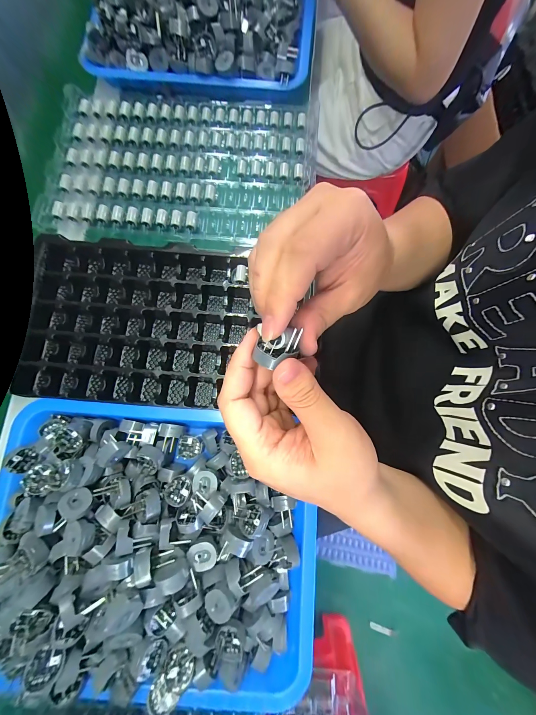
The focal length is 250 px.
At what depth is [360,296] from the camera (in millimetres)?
171

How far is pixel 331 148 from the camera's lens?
1.908 feet

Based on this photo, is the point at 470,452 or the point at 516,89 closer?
the point at 470,452

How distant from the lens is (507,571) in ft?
0.628

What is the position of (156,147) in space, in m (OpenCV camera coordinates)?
(-0.158, -0.298, 0.361)

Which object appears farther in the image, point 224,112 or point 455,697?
point 455,697

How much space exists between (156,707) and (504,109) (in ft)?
4.733

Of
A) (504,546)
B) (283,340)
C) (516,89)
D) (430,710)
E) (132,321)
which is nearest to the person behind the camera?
(283,340)

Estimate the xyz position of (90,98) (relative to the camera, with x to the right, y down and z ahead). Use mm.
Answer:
(-259, -377, 371)

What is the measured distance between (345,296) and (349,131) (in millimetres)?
624

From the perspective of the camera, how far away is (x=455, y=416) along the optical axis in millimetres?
228

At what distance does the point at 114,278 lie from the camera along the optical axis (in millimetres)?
314

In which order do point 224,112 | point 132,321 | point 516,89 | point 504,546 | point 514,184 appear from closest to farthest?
1. point 504,546
2. point 514,184
3. point 132,321
4. point 224,112
5. point 516,89

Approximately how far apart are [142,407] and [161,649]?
0.220m

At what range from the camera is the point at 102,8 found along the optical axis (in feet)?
1.123

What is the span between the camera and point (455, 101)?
543 millimetres

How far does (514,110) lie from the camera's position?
0.760m

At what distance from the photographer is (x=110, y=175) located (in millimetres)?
350

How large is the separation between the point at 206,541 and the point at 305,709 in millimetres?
176

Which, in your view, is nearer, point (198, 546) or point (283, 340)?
point (283, 340)

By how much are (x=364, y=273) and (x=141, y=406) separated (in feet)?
0.835

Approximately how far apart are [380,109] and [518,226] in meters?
0.519

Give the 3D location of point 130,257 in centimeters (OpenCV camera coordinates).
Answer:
(-17.4, -12.7, 32.3)
